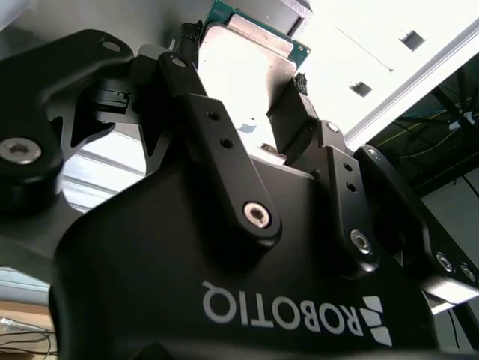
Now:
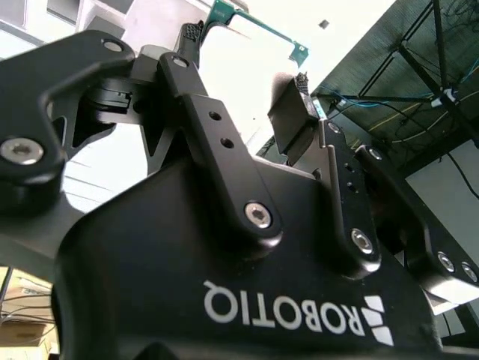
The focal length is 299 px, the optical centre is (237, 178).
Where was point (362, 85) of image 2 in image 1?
hidden
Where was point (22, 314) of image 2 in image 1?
[8, 347]
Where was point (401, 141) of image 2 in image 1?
[409, 157]
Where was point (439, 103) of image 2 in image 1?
[458, 126]
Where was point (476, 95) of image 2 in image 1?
out of view
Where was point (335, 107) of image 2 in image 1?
hidden
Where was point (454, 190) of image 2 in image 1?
[469, 214]
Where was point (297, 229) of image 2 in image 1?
on the gripper
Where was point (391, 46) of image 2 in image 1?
hidden
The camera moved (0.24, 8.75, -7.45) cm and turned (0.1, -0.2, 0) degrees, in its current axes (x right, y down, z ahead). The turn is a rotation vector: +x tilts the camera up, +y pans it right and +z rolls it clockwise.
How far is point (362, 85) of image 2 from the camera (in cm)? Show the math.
In image 1: hidden, so can't triangulate
Estimated depth ≈ 120.8 cm
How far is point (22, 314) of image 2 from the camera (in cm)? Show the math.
In image 1: (8, 347)
Lens distortion: small
Without the rotation = (8, 347) rotated by (-0.1, 0.2, 0) degrees = (9, 347)
Parallax in y = 347 - 314 = 33 px
Pixels from centre = 347 - 178 = 169 px
Depth = (focal length * move down - pixels from centre * move ahead) / parallax = (299 * 8.75 - 169 * (-7.45)) / 33 = (2616.25 - (-1259.05)) / 33 = 3875.3 / 33 = 117.4 cm
